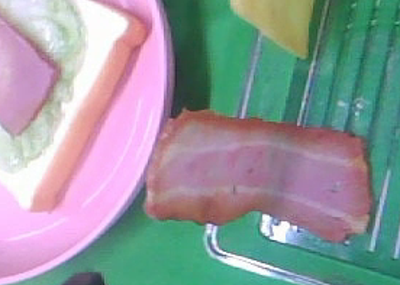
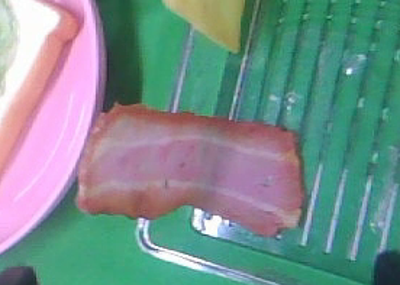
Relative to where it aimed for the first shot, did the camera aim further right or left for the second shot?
Right
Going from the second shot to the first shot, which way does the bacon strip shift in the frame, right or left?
Right
